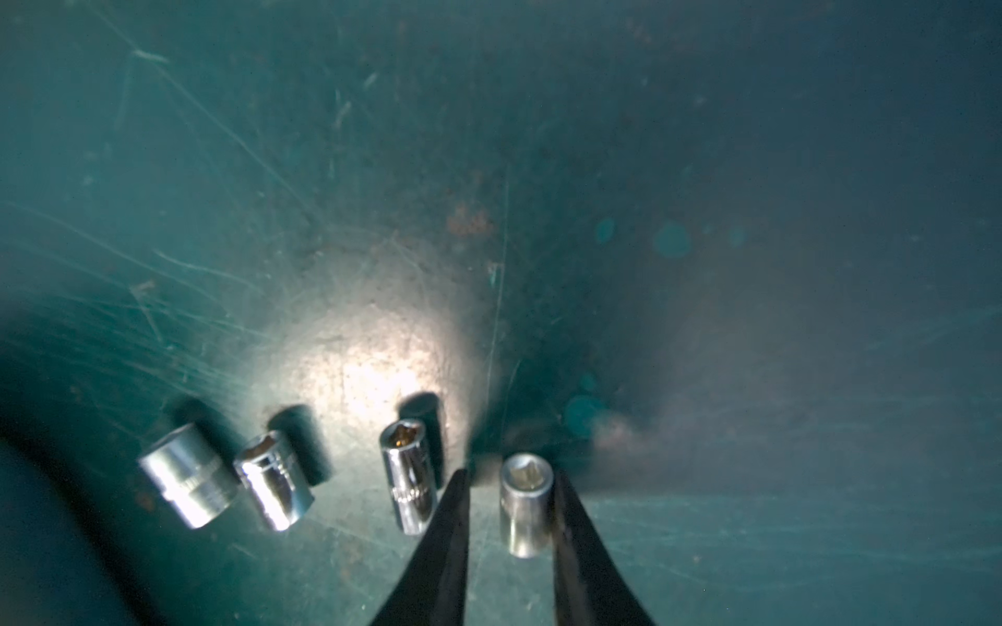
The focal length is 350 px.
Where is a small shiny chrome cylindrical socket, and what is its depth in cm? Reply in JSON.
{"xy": [526, 472], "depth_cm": 8.8}
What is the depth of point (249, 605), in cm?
11.8
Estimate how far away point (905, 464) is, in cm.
8.5
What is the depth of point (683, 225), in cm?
7.4
